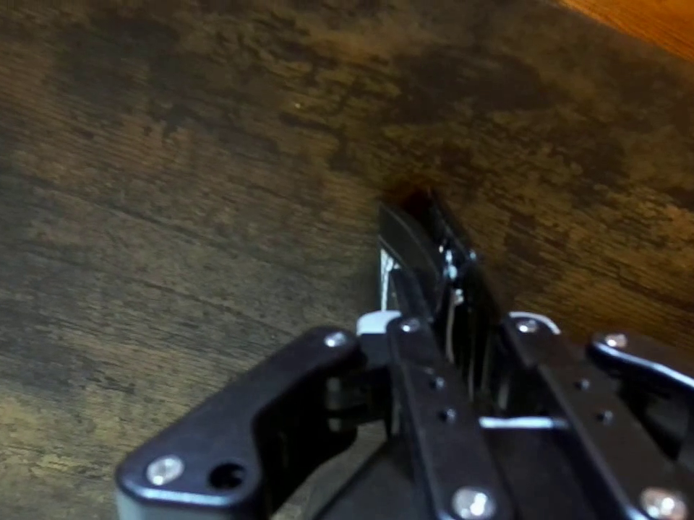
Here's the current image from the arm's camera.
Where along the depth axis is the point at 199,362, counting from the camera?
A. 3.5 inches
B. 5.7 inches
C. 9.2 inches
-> C
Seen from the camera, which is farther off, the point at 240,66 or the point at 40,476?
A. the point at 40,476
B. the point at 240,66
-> A
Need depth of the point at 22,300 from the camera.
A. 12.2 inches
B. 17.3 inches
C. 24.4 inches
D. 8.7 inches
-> D
